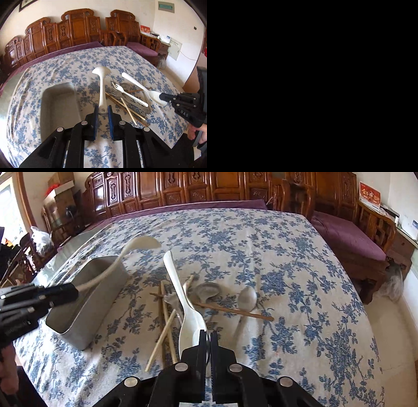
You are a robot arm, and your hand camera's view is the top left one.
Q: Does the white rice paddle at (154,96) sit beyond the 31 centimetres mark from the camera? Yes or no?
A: no
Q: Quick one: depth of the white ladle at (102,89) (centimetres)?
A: Somewhere near 15.5 centimetres.
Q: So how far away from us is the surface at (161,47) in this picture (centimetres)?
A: Depth: 105.5 centimetres.
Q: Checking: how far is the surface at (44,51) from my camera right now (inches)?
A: Roughly 36.2 inches.
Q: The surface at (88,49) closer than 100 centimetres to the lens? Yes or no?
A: yes
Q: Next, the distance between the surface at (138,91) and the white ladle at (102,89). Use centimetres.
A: It's about 20.3 centimetres.
